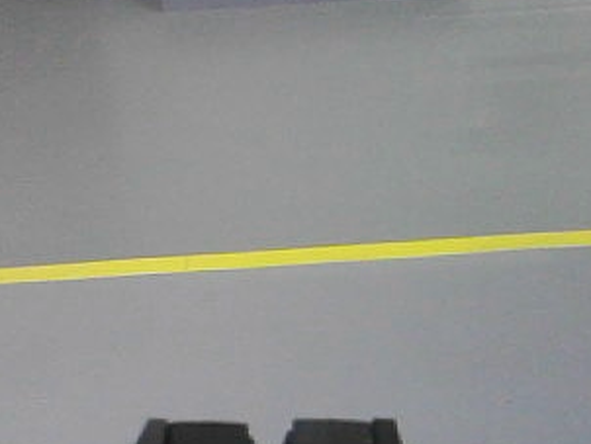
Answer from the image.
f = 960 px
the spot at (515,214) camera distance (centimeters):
188.5
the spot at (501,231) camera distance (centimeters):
183.0
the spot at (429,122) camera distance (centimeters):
225.1
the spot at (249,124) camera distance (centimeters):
228.7
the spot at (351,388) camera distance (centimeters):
146.7
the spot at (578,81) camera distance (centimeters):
240.9
